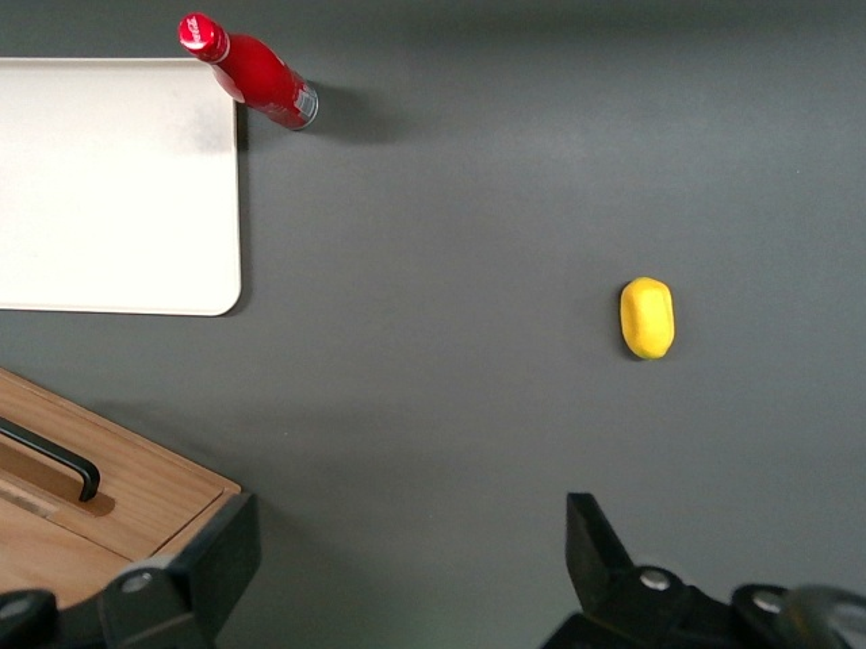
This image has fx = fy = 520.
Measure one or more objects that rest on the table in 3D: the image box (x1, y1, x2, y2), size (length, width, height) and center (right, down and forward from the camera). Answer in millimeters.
1. red bottle: [179, 14, 318, 130]; [53, 47, 171]; [-146, -209, 452] mm
2. yellow object: [620, 277, 675, 360]; [76, 46, 46]; [210, -8, 519] mm

